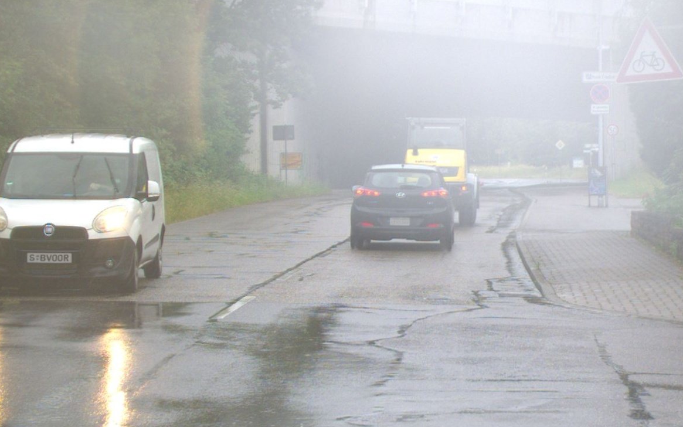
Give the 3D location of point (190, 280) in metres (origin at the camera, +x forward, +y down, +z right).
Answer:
(23.94, 0.79, -1.80)

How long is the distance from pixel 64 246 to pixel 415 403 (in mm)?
9827

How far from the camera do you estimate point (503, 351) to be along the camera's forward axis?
15.9 m

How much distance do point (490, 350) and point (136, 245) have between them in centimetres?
703

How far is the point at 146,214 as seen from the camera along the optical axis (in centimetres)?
2227

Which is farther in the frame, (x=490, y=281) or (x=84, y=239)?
(x=490, y=281)

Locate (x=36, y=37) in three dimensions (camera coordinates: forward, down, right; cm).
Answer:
(4141, -360, -627)

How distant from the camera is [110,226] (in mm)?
21798

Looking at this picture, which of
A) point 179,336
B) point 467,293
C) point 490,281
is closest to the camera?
point 179,336

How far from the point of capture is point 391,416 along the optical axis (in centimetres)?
1177

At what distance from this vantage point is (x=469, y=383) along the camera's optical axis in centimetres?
1355

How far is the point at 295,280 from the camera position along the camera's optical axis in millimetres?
24217

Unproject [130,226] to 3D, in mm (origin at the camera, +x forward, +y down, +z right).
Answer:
(21995, 143, -2303)

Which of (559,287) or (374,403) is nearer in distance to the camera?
(374,403)

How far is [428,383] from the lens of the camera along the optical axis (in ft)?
44.0

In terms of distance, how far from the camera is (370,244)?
33.4 meters

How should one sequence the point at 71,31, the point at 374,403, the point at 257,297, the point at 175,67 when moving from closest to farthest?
the point at 374,403
the point at 257,297
the point at 71,31
the point at 175,67

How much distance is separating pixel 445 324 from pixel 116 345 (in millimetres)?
5066

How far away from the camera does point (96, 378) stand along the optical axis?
21.8 metres

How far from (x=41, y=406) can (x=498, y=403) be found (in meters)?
10.1

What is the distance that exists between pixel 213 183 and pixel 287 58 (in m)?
23.1

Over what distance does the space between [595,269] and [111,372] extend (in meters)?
7.20

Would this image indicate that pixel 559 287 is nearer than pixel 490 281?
Yes
